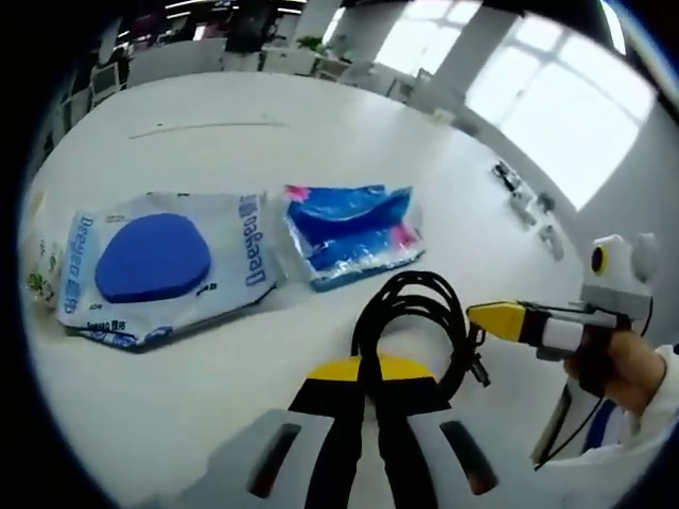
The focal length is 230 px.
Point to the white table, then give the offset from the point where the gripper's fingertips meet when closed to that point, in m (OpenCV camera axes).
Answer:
(317, 138), offset (-0.069, -0.247, 0.193)

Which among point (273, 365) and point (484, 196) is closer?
point (273, 365)

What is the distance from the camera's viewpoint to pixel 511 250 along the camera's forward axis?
363 millimetres

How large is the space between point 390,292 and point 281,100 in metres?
0.49

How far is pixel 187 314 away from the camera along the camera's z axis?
10.7cm

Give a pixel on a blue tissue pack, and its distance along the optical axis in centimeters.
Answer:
(352,231), 19.9 centimeters

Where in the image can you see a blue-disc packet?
[159, 265]

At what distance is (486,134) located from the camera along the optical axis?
5.950 feet

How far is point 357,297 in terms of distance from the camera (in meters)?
0.18

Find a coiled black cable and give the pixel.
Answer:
[417,318]

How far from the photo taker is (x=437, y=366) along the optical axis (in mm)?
166

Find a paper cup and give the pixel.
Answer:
[42, 265]

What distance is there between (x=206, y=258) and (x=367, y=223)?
0.14m

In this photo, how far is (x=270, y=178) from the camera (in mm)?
221

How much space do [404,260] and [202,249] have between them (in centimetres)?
17.8

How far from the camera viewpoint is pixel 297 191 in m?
0.21

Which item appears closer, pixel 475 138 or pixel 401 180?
pixel 401 180

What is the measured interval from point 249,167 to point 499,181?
805 millimetres

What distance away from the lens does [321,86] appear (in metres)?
0.60

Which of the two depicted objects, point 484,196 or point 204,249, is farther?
point 484,196

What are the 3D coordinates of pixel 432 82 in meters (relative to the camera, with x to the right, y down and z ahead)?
(0.392, -1.006, 0.923)

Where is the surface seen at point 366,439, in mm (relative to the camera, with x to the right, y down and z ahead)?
(3, 116, 113)
